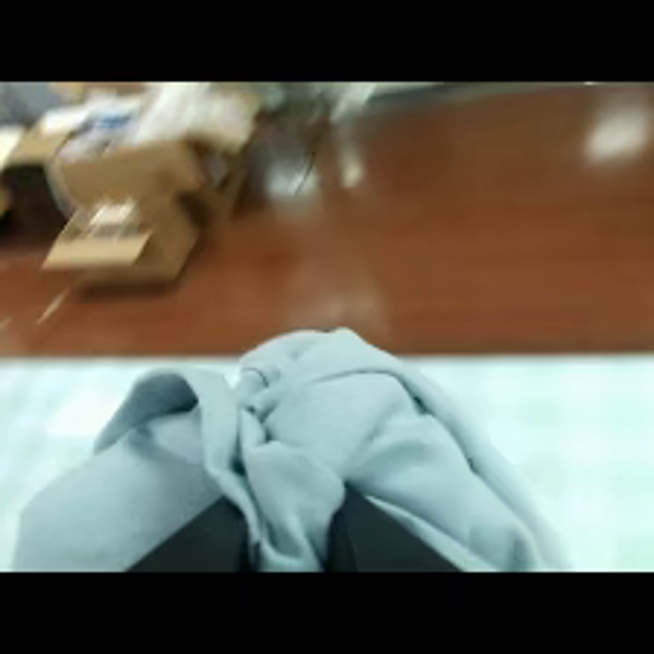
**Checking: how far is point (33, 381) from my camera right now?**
Roughly 0.948 m from the viewpoint.

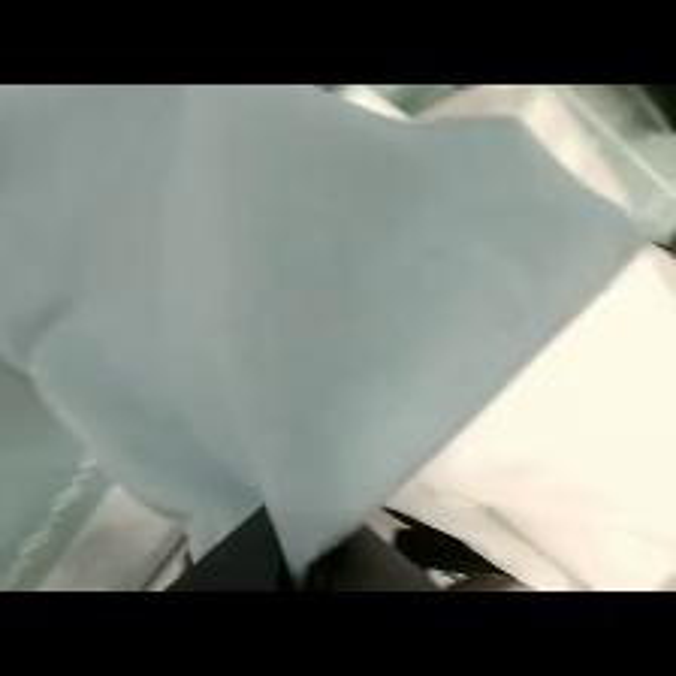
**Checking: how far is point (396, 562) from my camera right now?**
Roughly 0.144 m from the viewpoint.

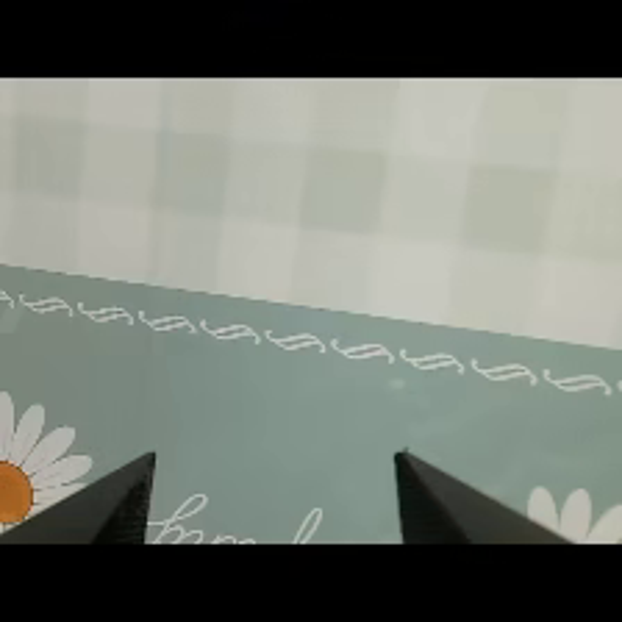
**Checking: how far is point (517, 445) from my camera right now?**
Roughly 0.320 m from the viewpoint.

